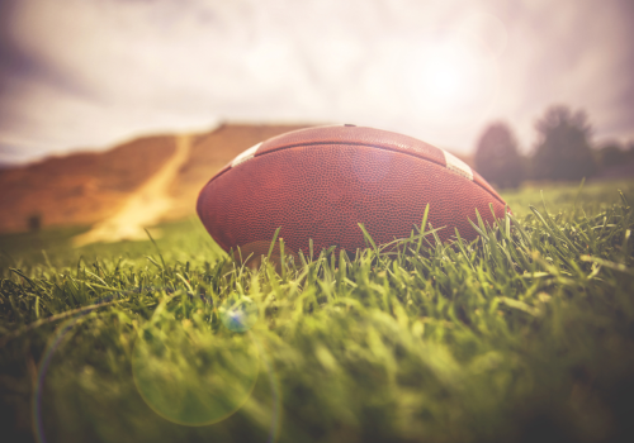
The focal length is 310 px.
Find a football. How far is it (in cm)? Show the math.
Pixel: (341, 191)
Endpoints: (199, 196), (488, 186)
Apparent size = √((488 - 199)² + (196 - 186)²) = 289 px
Actual size ≈ 25.5 cm
Depth = focal length × actual size / apparent size = 310 × 25.5 / 289 = 27.4 cm
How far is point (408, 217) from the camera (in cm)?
27.0
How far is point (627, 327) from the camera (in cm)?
16.4
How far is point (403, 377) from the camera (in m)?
0.150
